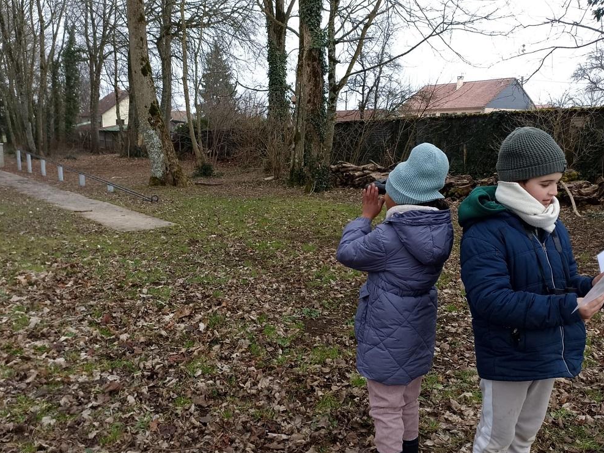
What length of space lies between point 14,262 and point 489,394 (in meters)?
6.99

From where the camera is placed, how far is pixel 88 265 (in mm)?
7163

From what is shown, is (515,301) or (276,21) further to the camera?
(276,21)

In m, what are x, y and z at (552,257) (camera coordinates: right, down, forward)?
(1.11, 0.14, 2.23)

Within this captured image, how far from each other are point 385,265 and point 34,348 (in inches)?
146

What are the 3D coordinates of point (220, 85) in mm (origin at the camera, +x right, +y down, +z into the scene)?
(-4685, -8071, 28637)

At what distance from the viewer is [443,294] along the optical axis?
6.15 metres

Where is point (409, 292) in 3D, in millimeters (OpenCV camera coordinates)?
(534, 329, 2482)

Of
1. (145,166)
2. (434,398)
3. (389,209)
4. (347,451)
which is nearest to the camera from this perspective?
(389,209)

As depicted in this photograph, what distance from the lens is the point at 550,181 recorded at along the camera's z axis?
2.18 metres

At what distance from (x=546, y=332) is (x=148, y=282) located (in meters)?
5.25

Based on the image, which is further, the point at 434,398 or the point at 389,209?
the point at 434,398

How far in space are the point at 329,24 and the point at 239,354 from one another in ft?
46.1

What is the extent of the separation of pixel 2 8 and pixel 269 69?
1525 cm

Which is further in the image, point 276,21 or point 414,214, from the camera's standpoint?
point 276,21

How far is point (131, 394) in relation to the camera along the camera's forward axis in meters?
3.86

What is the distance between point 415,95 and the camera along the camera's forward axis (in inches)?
846

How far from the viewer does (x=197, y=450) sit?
3195 mm

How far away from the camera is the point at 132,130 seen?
32.1m

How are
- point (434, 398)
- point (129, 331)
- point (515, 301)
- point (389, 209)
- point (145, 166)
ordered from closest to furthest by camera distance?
point (515, 301)
point (389, 209)
point (434, 398)
point (129, 331)
point (145, 166)

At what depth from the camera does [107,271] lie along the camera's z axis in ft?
22.6

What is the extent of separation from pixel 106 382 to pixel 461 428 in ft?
9.13

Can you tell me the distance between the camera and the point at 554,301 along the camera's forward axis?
2057 millimetres
